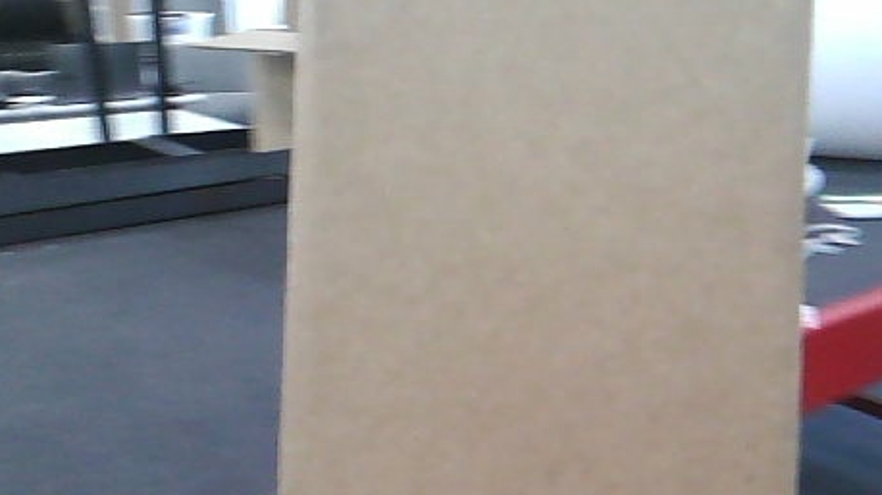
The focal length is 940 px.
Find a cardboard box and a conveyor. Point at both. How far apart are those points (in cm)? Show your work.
Cardboard box: pixel (549, 330), depth: about 9.4 cm
Conveyor: pixel (77, 370), depth: about 86.1 cm
Offset in the image plane: about 40.5 cm
Depth offset = 86.1 - 9.4 = 76.7 cm
Straight-line distance = sqrt(offset in the image plane^2 + depth offset^2) = sqrt(40.5^2 + 76.7^2) = 86.7 cm
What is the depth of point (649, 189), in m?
0.093
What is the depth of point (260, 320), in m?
1.058
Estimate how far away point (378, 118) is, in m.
0.091
